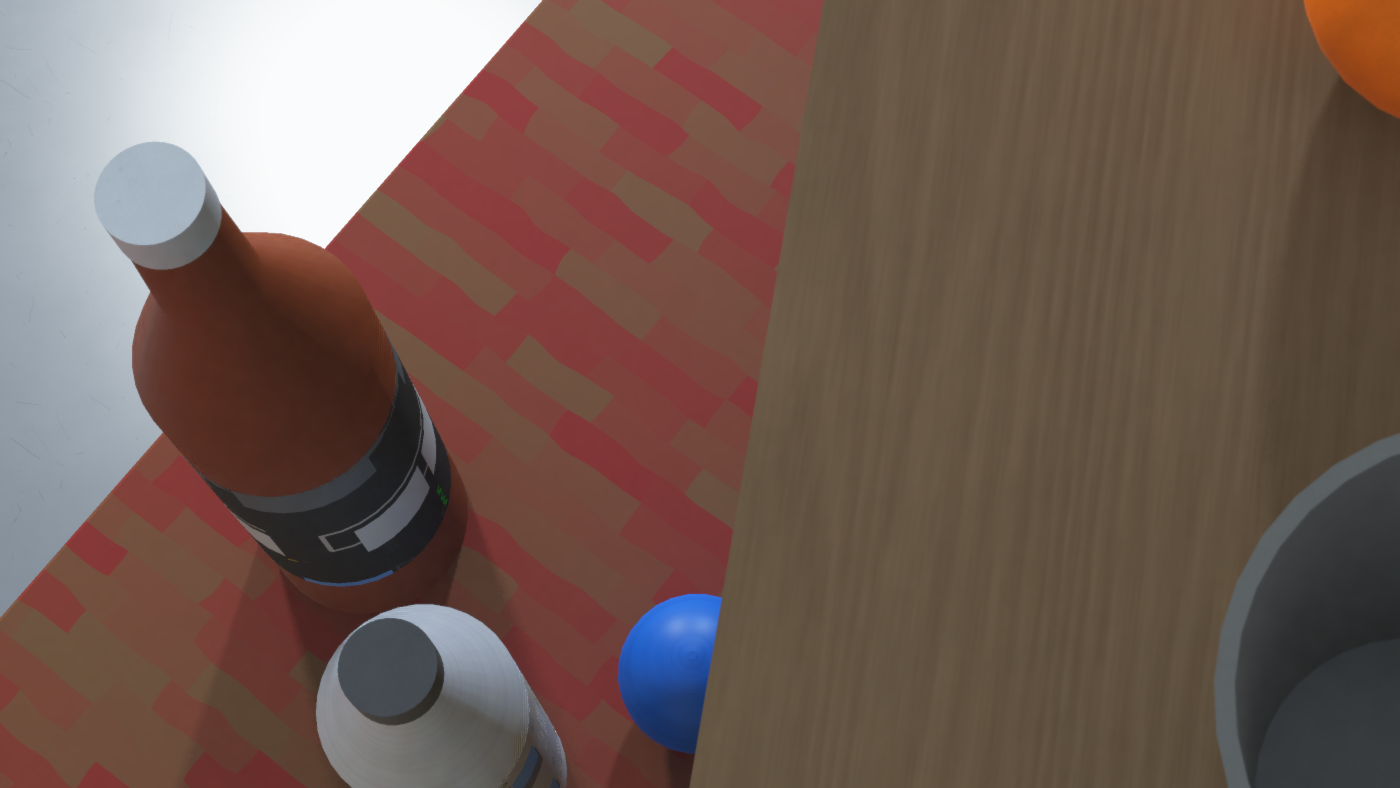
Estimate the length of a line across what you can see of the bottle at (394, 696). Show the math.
True size ≈ 7.0 cm
Opposite edges: (317, 696), (535, 696)
Size in the image = 535 − 317 = 218 px
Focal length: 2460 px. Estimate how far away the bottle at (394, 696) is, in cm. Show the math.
Depth = focal length × true size / size in the image = 2460 × 7.0 / 218 = 79.0 cm
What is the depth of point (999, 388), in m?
0.462
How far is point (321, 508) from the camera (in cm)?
79.8
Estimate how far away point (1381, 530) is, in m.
0.395
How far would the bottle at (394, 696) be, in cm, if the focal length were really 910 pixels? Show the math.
Depth = focal length × true size / size in the image = 910 × 7.0 / 218 = 29.2 cm
